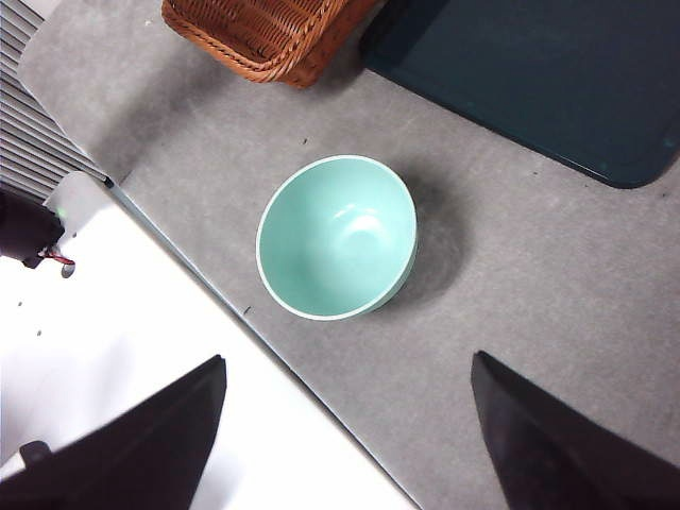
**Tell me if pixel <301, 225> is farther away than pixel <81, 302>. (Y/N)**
N.

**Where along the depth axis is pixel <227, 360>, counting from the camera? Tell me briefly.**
Somewhere near 0.392 m.

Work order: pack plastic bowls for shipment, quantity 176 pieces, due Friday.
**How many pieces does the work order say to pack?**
The work order says to pack 176 pieces.

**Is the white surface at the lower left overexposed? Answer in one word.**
Yes

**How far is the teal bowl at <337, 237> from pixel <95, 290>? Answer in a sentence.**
I get 0.258 m.

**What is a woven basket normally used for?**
It is normally used for holding or carrying things.

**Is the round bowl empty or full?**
Empty

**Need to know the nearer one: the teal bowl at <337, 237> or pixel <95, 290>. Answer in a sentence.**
The teal bowl at <337, 237> is nearer.

